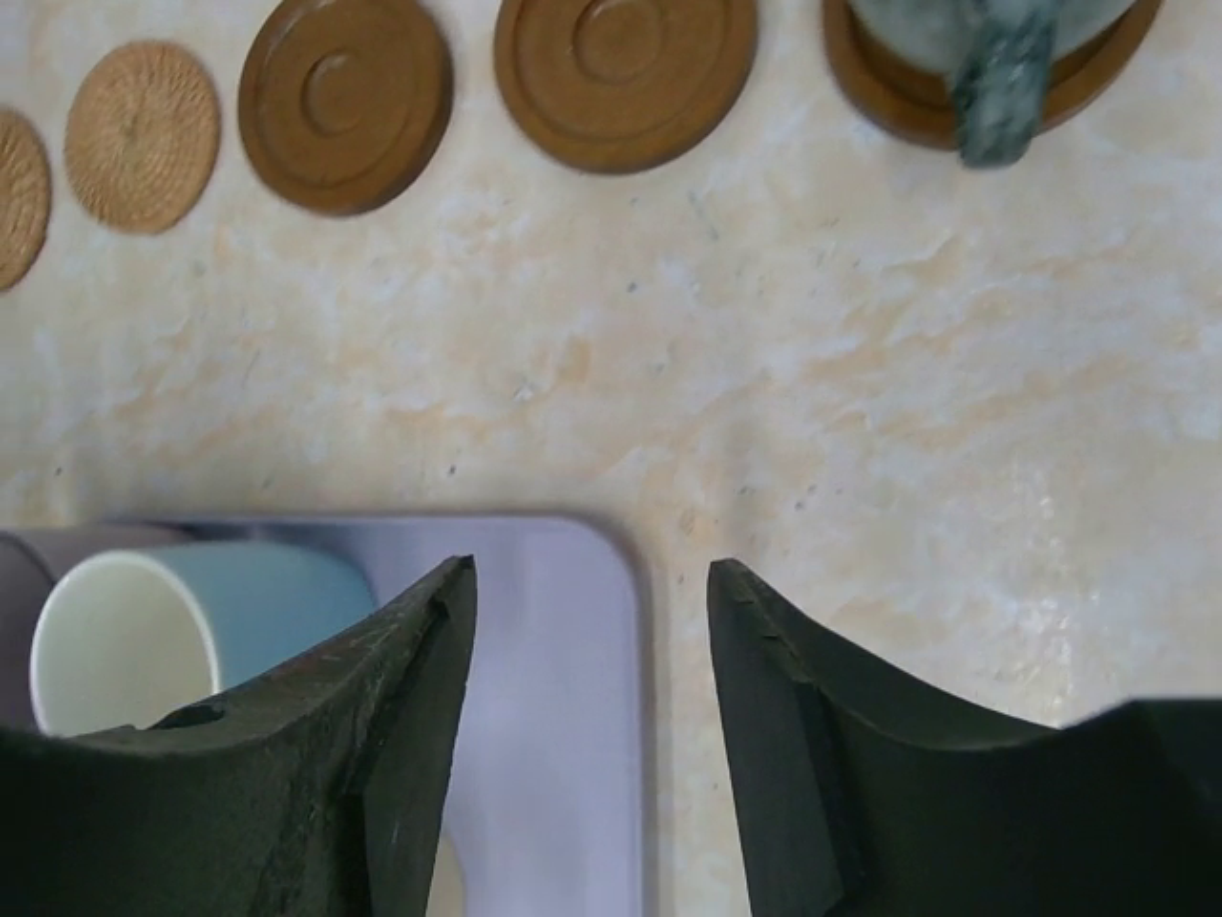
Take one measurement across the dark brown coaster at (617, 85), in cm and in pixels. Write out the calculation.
Real size ≈ 10.0 cm
Edge pixels: (501, 86), (741, 86)
Size in the image = 741 − 501 = 240 px
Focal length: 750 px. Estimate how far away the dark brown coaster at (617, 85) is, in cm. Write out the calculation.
Distance from the camera = focal length × real size ÷ size in the image = 750 × 10.0 ÷ 240 = 31.2 cm
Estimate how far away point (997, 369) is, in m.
0.262
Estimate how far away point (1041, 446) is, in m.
0.258
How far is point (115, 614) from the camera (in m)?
0.269
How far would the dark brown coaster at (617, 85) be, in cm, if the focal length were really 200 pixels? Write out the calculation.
Distance from the camera = focal length × real size ÷ size in the image = 200 × 10.0 ÷ 240 = 8.3 cm
